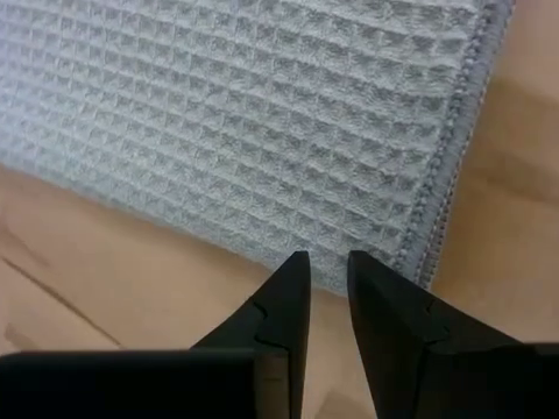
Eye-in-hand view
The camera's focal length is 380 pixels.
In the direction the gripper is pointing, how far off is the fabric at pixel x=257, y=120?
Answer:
0.8 inches
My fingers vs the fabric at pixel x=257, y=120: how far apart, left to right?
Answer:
left by 0.9 inches
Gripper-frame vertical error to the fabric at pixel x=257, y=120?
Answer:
up by 1.6 inches
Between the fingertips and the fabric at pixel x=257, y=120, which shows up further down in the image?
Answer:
the fingertips
